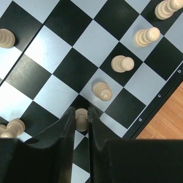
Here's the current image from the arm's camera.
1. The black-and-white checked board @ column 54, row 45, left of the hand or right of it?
Left.
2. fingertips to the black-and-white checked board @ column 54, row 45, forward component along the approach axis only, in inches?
Approx. 1.9 inches.
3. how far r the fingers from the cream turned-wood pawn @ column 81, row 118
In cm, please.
Approx. 1.3 centimetres.
